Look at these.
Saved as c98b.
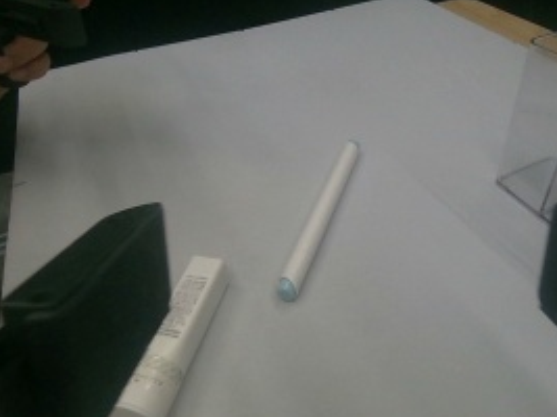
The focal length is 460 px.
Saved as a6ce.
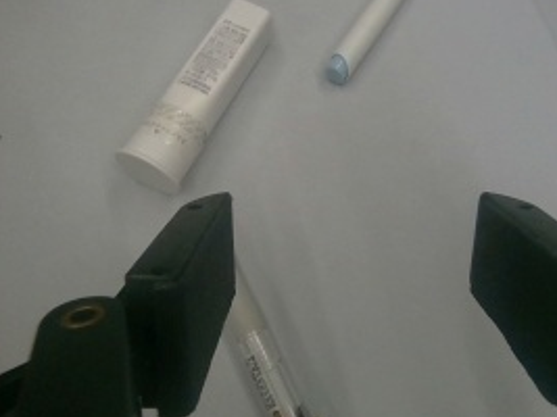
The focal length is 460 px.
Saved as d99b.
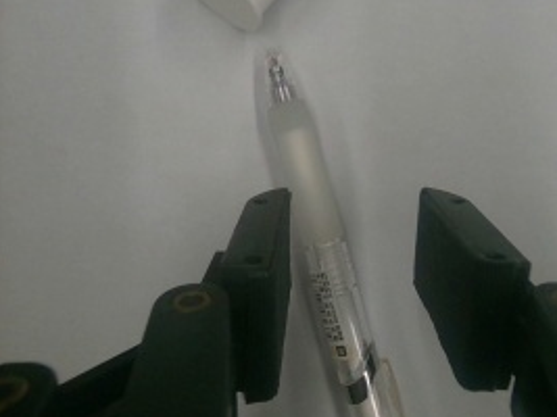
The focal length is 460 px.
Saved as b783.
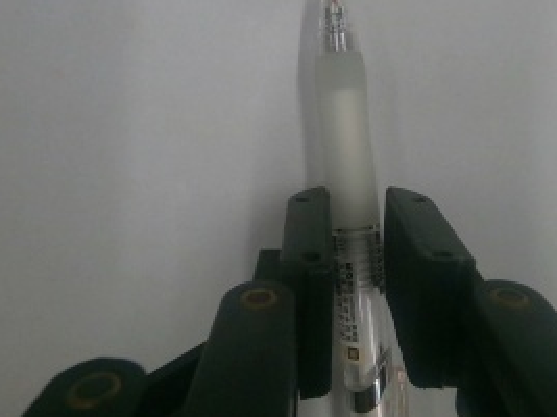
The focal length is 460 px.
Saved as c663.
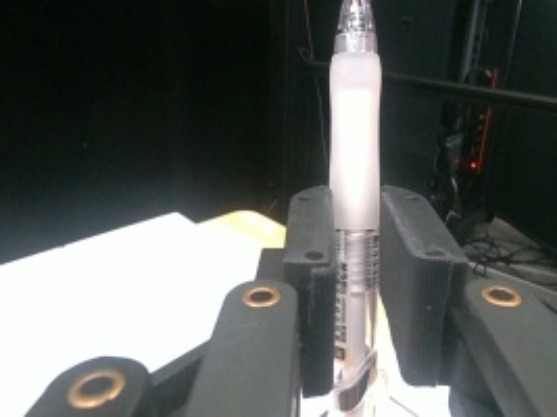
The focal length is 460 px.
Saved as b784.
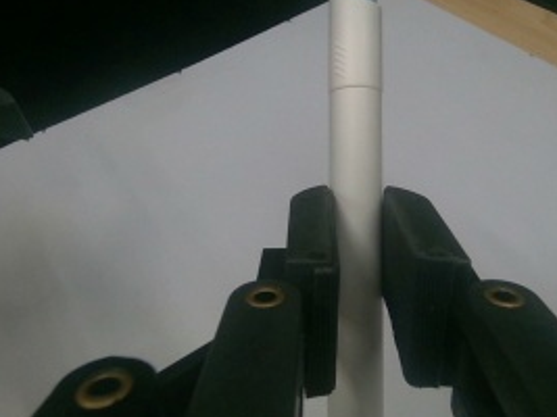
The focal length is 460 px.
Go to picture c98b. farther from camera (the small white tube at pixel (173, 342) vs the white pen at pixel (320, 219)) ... white pen
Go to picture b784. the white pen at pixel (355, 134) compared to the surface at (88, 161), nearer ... white pen at pixel (355, 134)
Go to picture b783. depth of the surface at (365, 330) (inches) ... 3.5
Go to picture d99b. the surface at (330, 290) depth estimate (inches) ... 4.7
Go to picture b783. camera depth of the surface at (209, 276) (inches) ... 4.3
